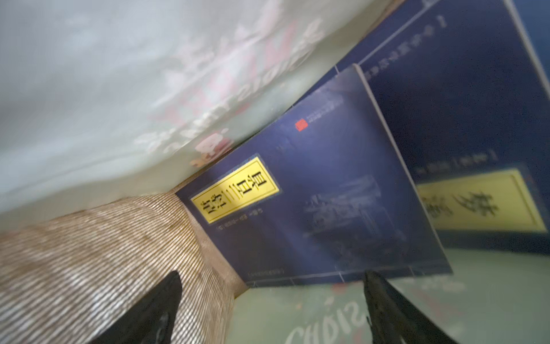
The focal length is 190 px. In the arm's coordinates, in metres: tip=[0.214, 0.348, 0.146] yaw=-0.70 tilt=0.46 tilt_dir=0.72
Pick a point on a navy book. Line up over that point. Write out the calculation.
Navy book: at (306, 207)
Spot straight below the gripper: (268, 232)
Gap right in the picture: about 0.027 m
Gap up in the picture: about 0.025 m
Picture right, in the arm's axes = (cos(yaw), sin(yaw)) = (cos(-0.70), sin(-0.70)) = (0.765, -0.644)
Picture up, in the arm's axes = (-sin(yaw), cos(yaw)) = (0.644, 0.765)
Move = gap right * picture right + gap up * picture up = 0.027 * (0.765, -0.644) + 0.025 * (0.644, 0.765) = (0.037, 0.002) m
Target = tip + move = (0.214, 0.348) + (0.037, 0.002) = (0.251, 0.350) m
Distance to move = sqrt(0.037^2 + 0.002^2) = 0.037 m
Lined up before moving (within 0.02 m)? 0.037 >= 0.02, so no
